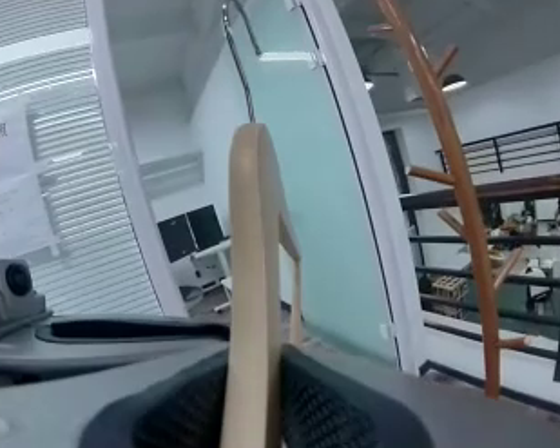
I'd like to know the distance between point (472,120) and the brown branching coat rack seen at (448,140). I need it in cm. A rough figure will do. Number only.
743
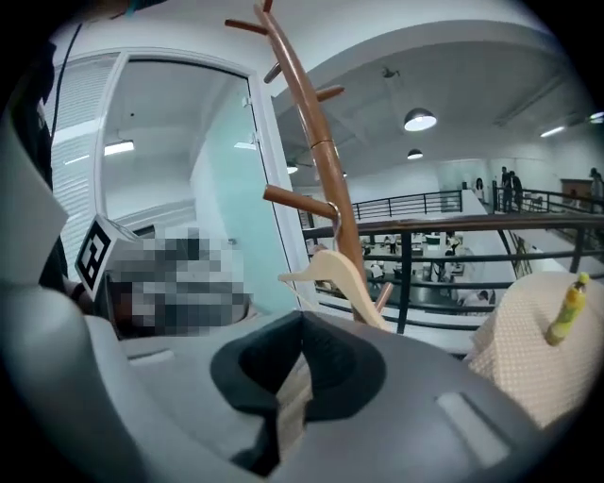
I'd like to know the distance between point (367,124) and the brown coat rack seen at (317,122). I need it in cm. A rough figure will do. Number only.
555
